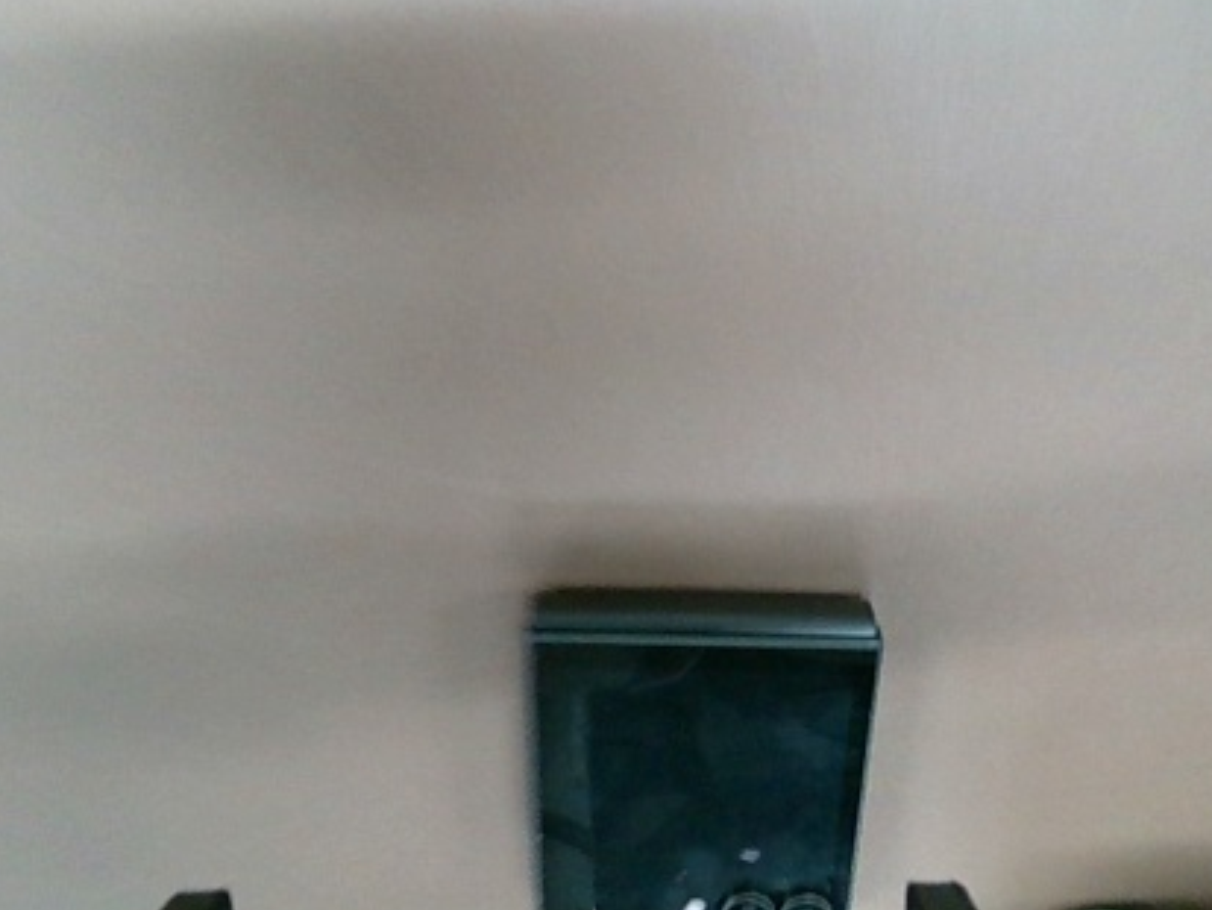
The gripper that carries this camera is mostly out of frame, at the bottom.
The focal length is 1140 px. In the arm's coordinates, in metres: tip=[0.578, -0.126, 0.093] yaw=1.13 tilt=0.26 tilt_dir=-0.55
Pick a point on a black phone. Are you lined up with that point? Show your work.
Black phone: at (702, 714)
Where the gripper would land: (599, 656)
Gap right in the picture ≈ 0.021 m
Gap up in the picture ≈ -0.013 m
Picture right, in the arm's axes = (cos(yaw), sin(yaw)) = (cos(1.13), sin(1.13)) = (0.427, 0.904)
Picture up, in the arm's axes = (-sin(yaw), cos(yaw)) = (-0.904, 0.427)
Move = gap right · picture right + gap up · picture up = 0.021 · (0.427, 0.904) + (-0.013) · (-0.904, 0.427) = (0.021, 0.013) m
Target = tip + move = (0.578, -0.126) + (0.021, 0.013) = (0.599, -0.113) m
Distance to move = √(0.021² + 0.013²) = 0.025 m
Lined up (within 0.02 m)? 0.025 ≥ 0.02, so no
